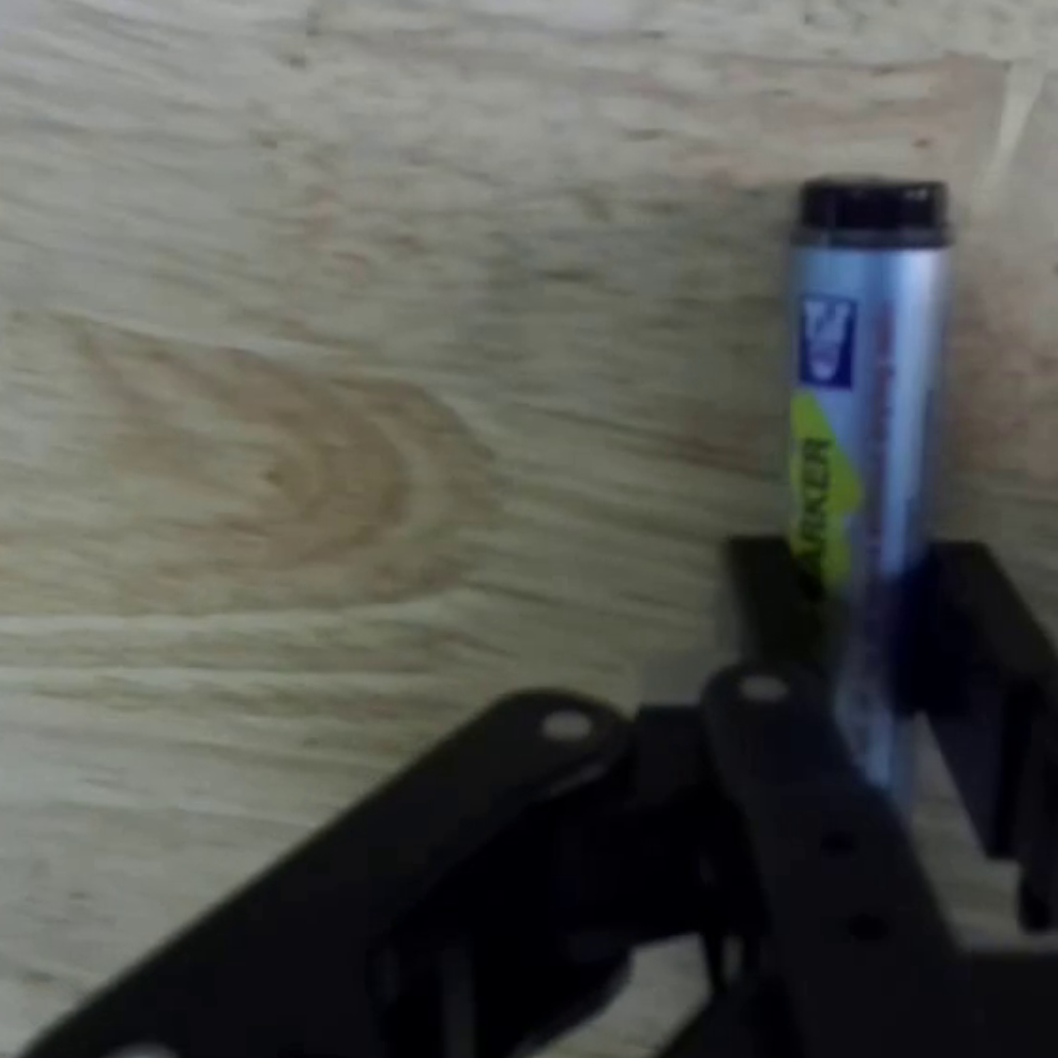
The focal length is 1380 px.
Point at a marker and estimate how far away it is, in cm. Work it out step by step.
Position in the image: (874, 234)
Edge pixels: (787, 483), (924, 492)
Span in the image = √((924 - 787)² + (492 - 483)²) = 137 px
Real span ≈ 1.6 cm
Depth = focal length × real span / span in the image = 1380 × 1.6 / 137 = 16.1 cm
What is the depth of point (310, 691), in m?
0.184
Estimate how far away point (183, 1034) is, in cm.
8.5
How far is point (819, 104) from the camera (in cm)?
16.4
